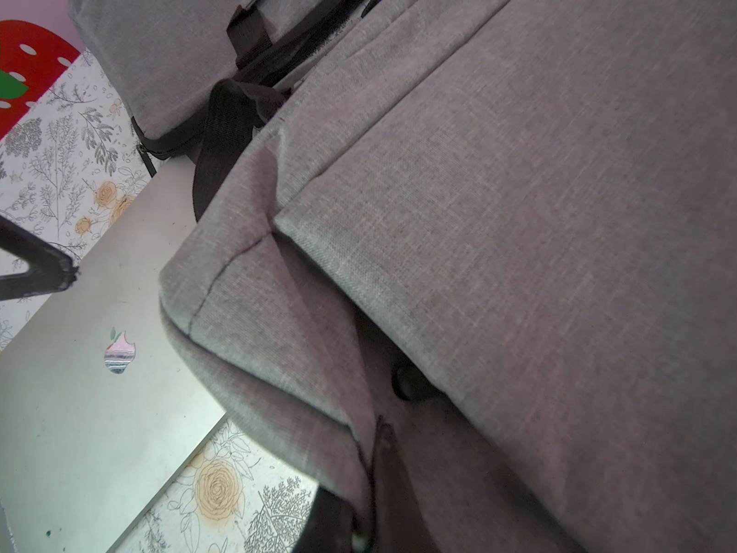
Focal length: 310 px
**If I'm looking through this camera, how far away is pixel (26, 519) (millimetres)?**
254 mm

**What's the depth of pixel (497, 107) in this frame (millimetres)?**
116 mm

**Tell me the distance from the viewpoint to pixel (4, 327). In millimetres, please.**
319 mm

